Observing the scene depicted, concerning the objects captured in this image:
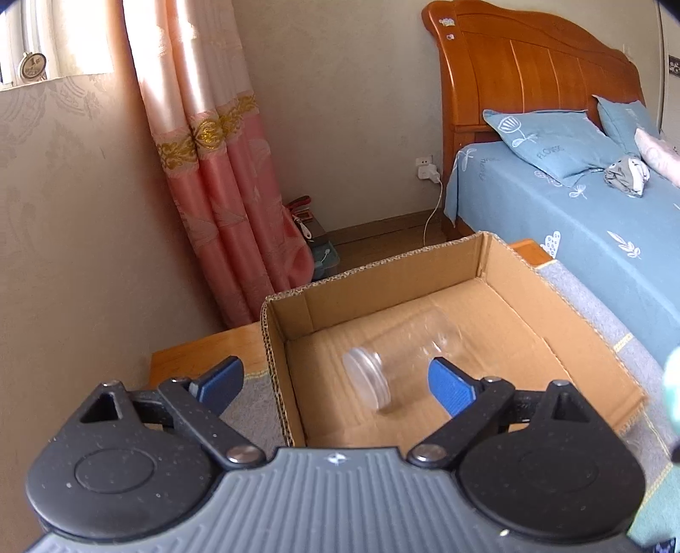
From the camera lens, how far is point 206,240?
54.3cm

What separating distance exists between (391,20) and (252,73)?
1.824 ft

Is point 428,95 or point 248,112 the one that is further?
point 428,95

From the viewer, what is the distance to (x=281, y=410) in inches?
7.78

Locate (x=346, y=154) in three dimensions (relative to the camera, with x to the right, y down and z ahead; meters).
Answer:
(0.042, -0.518, 1.178)

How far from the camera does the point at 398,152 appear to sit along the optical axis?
1.22 meters

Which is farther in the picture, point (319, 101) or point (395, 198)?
point (395, 198)

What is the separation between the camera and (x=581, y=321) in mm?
207

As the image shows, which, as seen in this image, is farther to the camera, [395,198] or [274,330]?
[395,198]

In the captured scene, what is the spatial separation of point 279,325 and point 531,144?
3.507 ft

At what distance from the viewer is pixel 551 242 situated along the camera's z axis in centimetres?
71.9

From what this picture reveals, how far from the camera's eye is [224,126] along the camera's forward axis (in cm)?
50.7

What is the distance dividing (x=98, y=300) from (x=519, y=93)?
1454 millimetres

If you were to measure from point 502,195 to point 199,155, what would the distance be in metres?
0.87

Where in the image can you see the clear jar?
[402,355]

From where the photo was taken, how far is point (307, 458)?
0.06m

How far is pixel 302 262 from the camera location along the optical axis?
1026 mm

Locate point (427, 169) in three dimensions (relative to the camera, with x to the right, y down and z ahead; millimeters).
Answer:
(397, -506, 1278)
